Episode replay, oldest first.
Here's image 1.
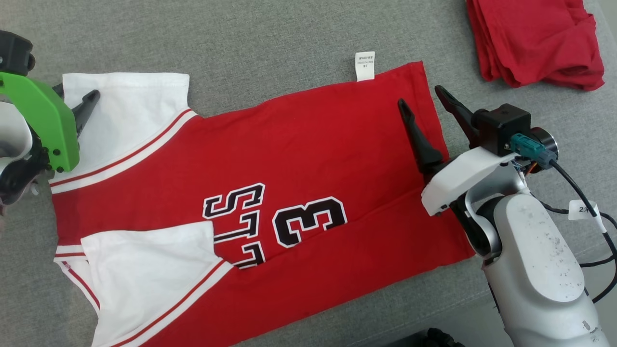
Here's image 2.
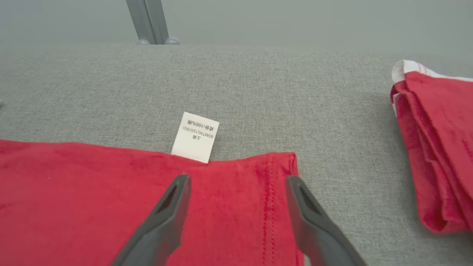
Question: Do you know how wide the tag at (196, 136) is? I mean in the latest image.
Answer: I'd put it at 2.6 centimetres.

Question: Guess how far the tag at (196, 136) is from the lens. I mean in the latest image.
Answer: Estimated at 16.5 centimetres.

